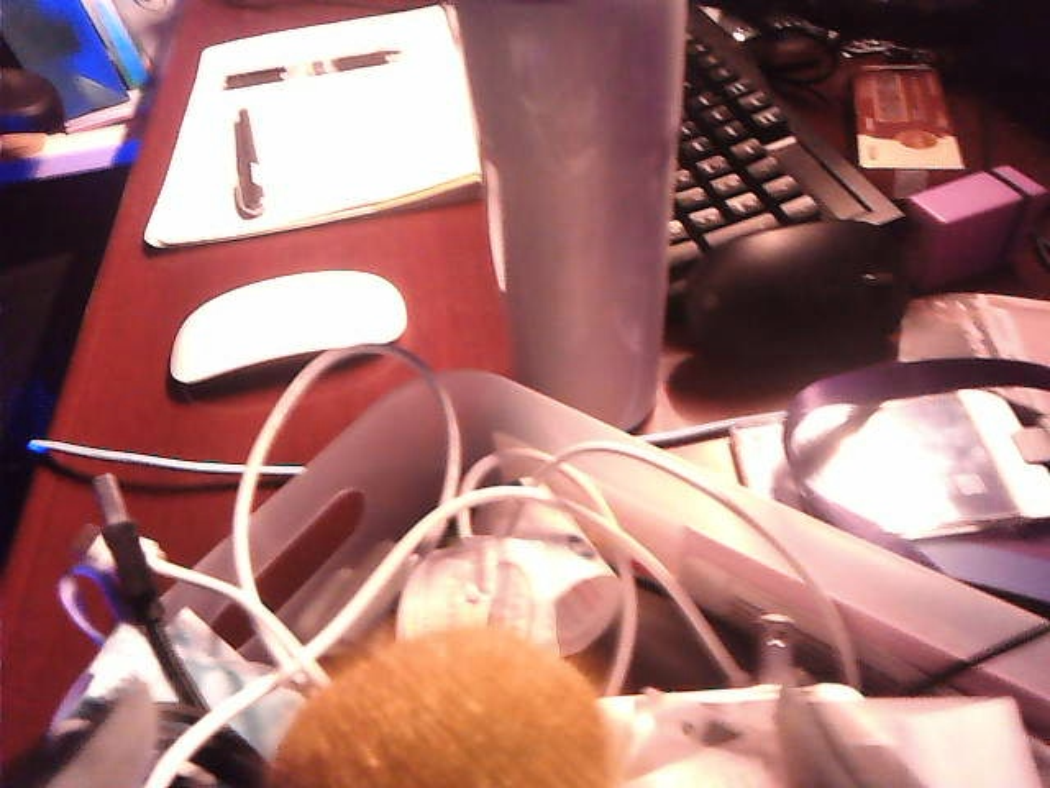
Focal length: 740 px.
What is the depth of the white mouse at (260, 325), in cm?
36.4
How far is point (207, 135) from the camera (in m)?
0.53
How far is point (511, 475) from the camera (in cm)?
23.0
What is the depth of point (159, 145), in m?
0.53
